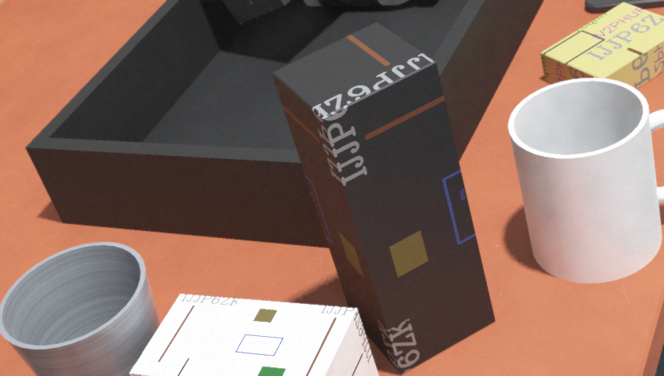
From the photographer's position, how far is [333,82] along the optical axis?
608 mm

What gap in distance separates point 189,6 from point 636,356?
542 millimetres

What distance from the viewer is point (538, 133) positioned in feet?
2.400

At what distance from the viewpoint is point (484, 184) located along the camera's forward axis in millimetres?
819

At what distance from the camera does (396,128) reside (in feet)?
1.992

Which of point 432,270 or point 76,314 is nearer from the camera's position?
point 432,270

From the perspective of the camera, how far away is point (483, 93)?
0.885 m

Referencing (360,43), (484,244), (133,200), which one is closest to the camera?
(360,43)

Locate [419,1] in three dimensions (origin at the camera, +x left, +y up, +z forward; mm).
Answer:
(-80, 170, 1054)

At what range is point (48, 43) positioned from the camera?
119.0 cm

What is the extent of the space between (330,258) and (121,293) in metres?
0.152

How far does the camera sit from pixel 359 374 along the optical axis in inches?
25.23

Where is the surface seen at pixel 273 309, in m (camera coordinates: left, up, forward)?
(0.033, -0.069, 0.651)

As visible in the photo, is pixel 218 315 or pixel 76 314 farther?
pixel 76 314

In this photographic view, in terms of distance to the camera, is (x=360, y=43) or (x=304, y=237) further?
(x=304, y=237)

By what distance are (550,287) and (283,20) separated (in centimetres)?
47.0

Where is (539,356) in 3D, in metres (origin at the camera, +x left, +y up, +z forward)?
(-0.121, -0.098, 0.676)

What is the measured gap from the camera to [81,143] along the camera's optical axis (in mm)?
856

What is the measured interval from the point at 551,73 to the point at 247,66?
28.8cm

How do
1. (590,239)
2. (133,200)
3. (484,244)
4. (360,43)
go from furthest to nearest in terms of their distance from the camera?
(133,200), (484,244), (590,239), (360,43)

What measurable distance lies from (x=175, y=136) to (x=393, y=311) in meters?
0.368

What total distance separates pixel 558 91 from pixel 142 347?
299 mm

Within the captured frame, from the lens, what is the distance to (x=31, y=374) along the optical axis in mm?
777
